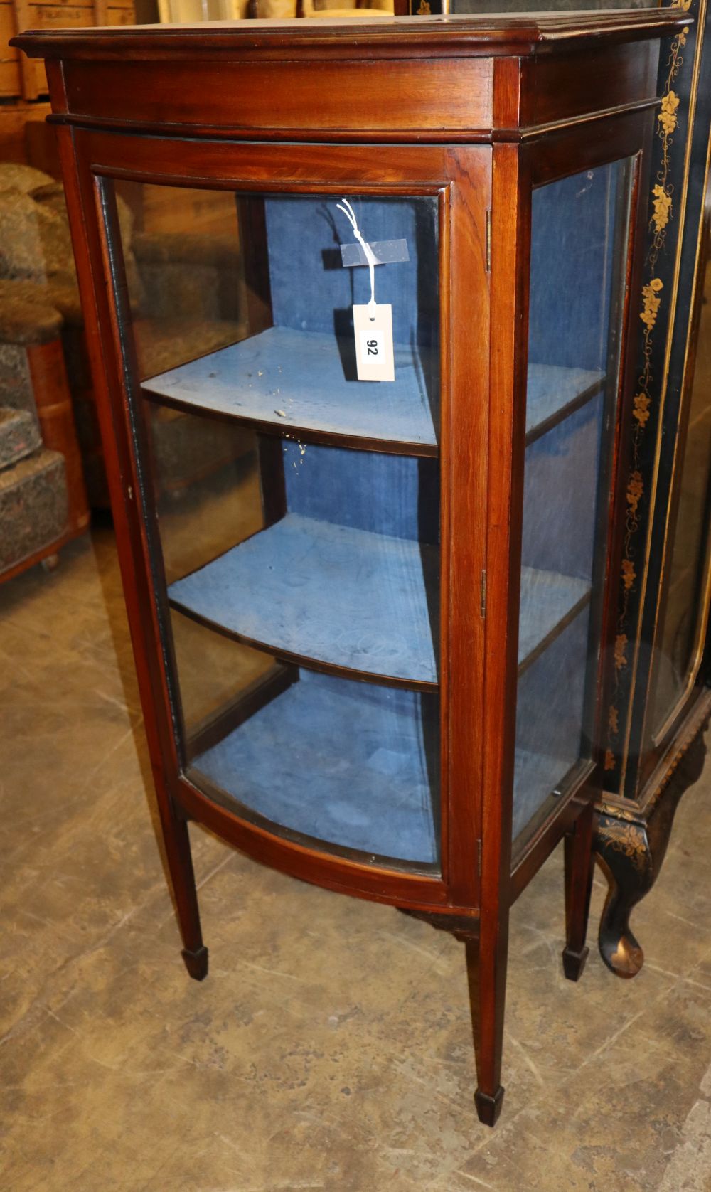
Estimate the mahogany display cabinet located at (x=368, y=437)'s real width, not how big it looks in the image. In feet, please. Number only. -> 1.7
What's the actual width across the paper auction tag located at (x=374, y=341)? In feet, please. Number only. -> 0.1
Measure the white tag string located at (x=365, y=248) for me, longest side. In feet, please. Number only. -> 0.4
Held next to each other, which is bigger, the mahogany display cabinet located at (x=368, y=437) or the paper auction tag located at (x=374, y=341)? -> mahogany display cabinet
